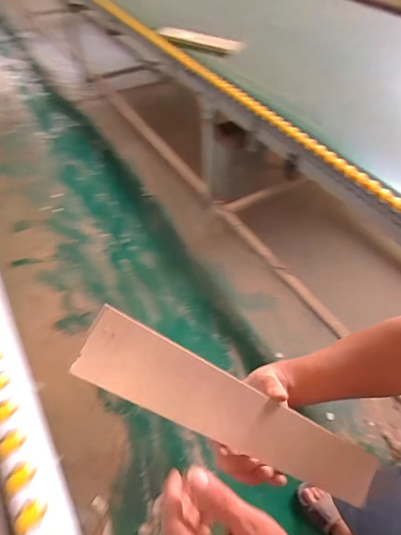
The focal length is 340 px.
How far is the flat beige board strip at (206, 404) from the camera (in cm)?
35.6
